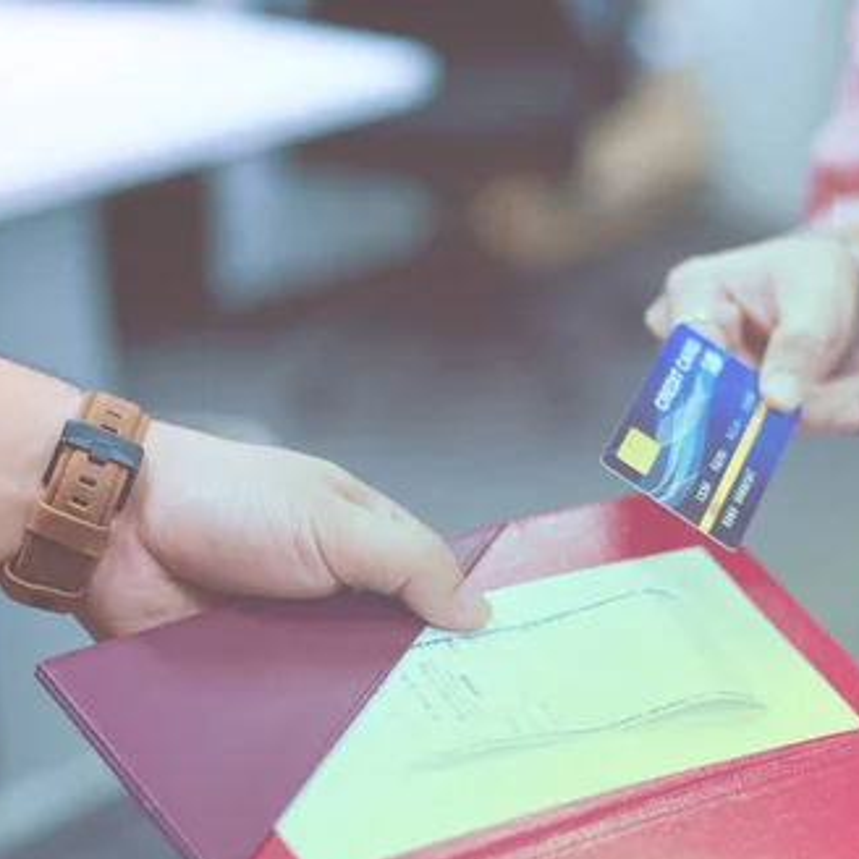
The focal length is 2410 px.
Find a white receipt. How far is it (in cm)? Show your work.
Location: (561, 711)
Endpoints: (278, 821), (776, 632)
Size in the image = sqrt((776 - 278)^2 + (821 - 632)^2) = 533 px
Actual size: about 16.5 cm
Depth = focal length * actual size / size in the image = 2410 * 16.5 / 533 = 74.6 cm
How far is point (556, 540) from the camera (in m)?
0.820
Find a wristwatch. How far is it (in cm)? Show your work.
Location: (77, 504)
Endpoints: (35, 606), (121, 402)
Size in the image = sqrt((121 - 35)^2 + (606 - 402)^2) = 221 px
Actual size: about 7.3 cm
Depth = focal length * actual size / size in the image = 2410 * 7.3 / 221 = 79.6 cm
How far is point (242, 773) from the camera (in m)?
0.705
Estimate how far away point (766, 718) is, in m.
0.752
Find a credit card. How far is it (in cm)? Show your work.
Location: (700, 438)
Endpoints: (676, 328), (726, 548)
Size in the image = sqrt((726 - 676)^2 + (548 - 328)^2) = 226 px
Actual size: about 7.5 cm
Depth = focal length * actual size / size in the image = 2410 * 7.5 / 226 = 80.0 cm
